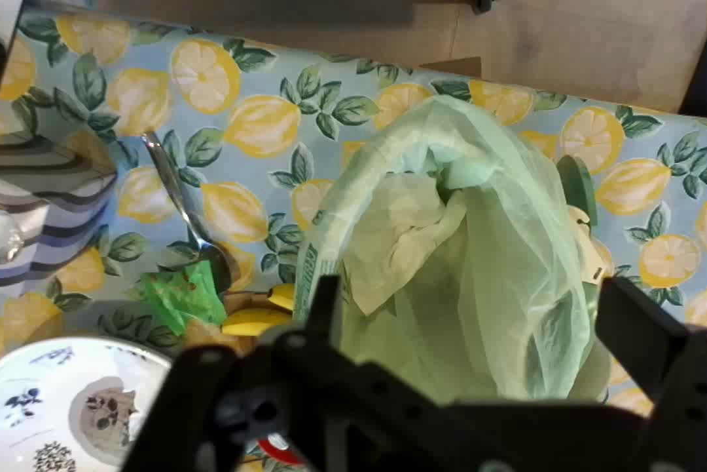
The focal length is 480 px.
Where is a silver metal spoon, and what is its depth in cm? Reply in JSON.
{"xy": [175, 185], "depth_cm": 56.8}
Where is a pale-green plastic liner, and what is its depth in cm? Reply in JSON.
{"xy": [524, 288], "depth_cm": 39.0}
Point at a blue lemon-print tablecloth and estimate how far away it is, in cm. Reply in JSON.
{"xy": [692, 272], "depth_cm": 62.5}
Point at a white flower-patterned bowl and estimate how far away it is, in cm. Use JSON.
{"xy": [4, 371], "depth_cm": 57.9}
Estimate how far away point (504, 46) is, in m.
1.30
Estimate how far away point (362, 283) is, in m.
0.54
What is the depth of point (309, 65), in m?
0.54
